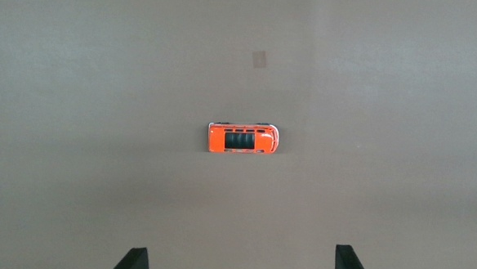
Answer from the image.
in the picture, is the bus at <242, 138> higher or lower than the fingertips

higher

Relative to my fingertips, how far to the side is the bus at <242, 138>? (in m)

0.026 meters to the left

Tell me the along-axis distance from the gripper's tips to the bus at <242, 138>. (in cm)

37.7 centimeters

